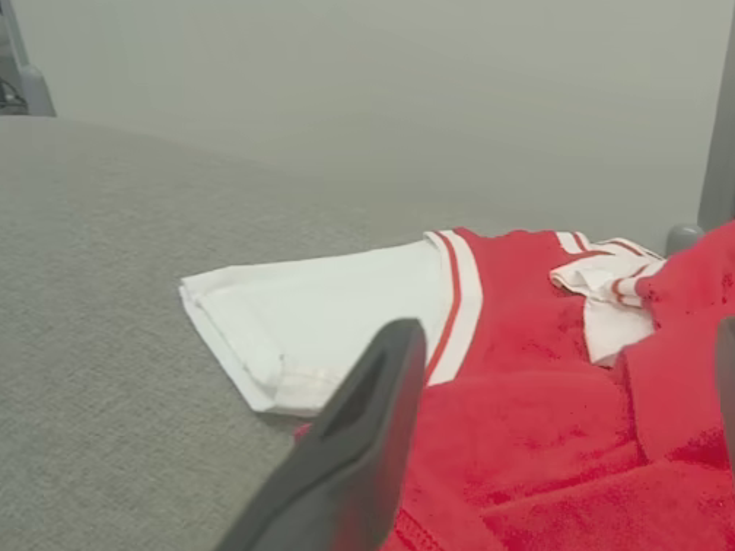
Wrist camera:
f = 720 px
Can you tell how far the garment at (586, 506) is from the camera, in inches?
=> 6.8
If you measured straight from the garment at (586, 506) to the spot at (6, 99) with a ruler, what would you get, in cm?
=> 176.6
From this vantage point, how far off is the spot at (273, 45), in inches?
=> 34.1
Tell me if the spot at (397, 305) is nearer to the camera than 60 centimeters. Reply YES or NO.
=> YES
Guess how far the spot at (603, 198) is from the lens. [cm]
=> 69.8
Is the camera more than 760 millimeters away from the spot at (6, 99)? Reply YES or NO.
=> YES
